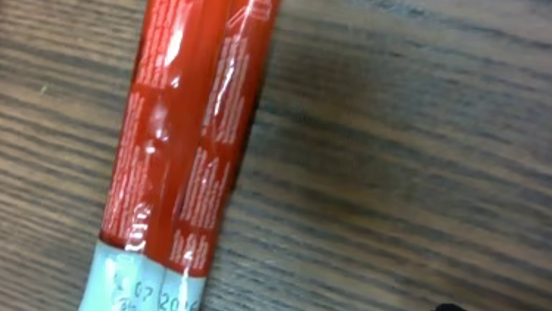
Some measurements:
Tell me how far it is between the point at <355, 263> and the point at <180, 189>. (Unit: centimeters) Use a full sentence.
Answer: A straight line from the point at <355, 263> to the point at <180, 189> would be 4.5 centimeters long.
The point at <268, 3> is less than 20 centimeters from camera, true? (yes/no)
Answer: yes
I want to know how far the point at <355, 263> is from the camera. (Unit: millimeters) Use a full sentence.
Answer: The distance between the lens and the point at <355, 263> is 117 millimeters.
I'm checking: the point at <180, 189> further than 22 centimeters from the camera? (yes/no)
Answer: no
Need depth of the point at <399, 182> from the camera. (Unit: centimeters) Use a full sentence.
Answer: In camera coordinates, the point at <399, 182> has a depth of 11.4 centimeters.
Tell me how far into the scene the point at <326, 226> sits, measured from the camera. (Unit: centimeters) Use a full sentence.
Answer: In this image, the depth of the point at <326, 226> is roughly 11.6 centimeters.
